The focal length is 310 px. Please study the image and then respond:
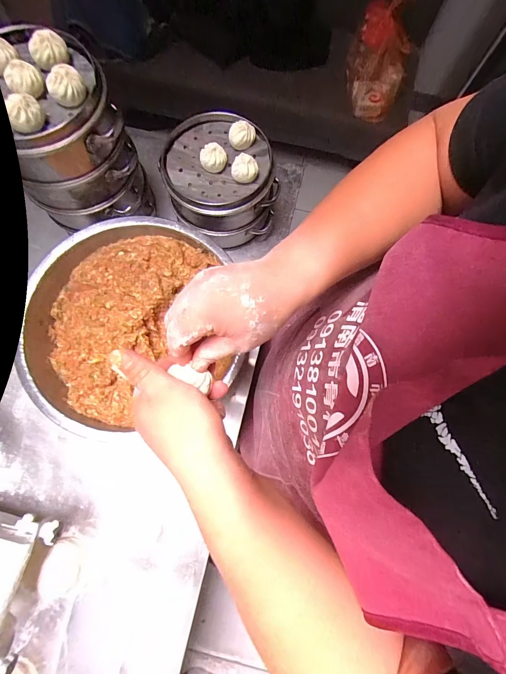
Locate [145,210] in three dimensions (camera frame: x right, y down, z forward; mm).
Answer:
(-217, -257, 632)

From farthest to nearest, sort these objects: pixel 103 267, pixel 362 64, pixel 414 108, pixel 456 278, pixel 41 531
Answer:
pixel 414 108, pixel 362 64, pixel 103 267, pixel 41 531, pixel 456 278

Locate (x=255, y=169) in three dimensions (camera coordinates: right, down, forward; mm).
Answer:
(4, -277, 516)

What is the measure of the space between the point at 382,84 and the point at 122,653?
1852mm

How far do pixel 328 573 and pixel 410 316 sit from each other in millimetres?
186

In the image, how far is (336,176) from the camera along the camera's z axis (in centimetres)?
160.2

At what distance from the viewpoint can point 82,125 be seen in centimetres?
42.0

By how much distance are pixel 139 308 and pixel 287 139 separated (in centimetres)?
140.4

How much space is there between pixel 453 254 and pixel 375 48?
1.516m

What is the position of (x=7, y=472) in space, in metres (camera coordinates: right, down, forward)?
(-0.418, 0.232, 0.533)

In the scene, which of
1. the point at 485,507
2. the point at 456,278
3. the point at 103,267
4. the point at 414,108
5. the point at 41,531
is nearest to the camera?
the point at 485,507

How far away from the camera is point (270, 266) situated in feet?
0.848

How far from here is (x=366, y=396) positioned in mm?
211

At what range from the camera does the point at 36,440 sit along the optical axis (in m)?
0.544

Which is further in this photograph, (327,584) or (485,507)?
(327,584)

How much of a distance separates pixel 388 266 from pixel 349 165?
1637 mm

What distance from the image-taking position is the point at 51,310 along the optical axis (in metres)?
0.513

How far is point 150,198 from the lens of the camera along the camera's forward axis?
0.634m

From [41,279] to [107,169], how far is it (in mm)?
201

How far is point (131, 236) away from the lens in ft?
1.725

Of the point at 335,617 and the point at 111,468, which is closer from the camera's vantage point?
the point at 335,617

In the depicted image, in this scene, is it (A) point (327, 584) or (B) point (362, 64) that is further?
(B) point (362, 64)

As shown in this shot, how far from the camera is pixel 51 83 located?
0.389 m
